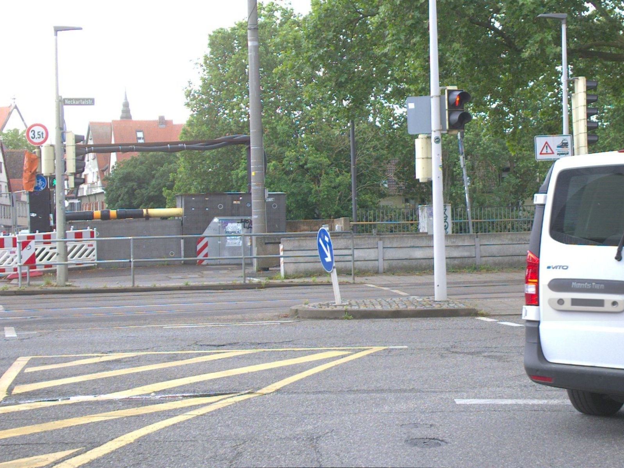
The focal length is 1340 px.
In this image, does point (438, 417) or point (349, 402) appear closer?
point (438, 417)

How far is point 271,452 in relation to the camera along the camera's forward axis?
27.5 feet

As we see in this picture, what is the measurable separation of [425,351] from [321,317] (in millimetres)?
3694

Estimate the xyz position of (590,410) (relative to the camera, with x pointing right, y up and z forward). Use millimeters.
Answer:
(1890, -1189, 9049)

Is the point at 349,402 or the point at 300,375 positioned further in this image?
the point at 300,375

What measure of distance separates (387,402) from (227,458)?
7.81 ft

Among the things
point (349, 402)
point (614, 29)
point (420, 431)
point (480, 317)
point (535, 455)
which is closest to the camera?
point (535, 455)

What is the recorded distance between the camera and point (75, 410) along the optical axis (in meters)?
10.1

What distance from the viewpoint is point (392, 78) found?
3390 cm

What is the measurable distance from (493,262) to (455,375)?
1676 cm

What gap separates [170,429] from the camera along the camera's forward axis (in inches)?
360

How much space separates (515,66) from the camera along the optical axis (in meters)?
40.9

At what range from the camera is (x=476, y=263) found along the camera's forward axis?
93.1 feet

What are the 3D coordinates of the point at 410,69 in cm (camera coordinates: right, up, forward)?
(255, 422, 3448)

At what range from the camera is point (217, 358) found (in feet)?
43.5

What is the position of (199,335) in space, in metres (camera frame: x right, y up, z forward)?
(-1.31, -1.19, 15.66)

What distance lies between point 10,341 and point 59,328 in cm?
142

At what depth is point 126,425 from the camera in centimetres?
932

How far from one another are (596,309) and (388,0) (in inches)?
927

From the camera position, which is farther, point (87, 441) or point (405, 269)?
point (405, 269)

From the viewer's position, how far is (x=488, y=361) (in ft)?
41.6

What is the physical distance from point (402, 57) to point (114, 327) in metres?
18.8

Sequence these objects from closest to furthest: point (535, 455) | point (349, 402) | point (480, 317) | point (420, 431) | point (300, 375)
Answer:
1. point (535, 455)
2. point (420, 431)
3. point (349, 402)
4. point (300, 375)
5. point (480, 317)
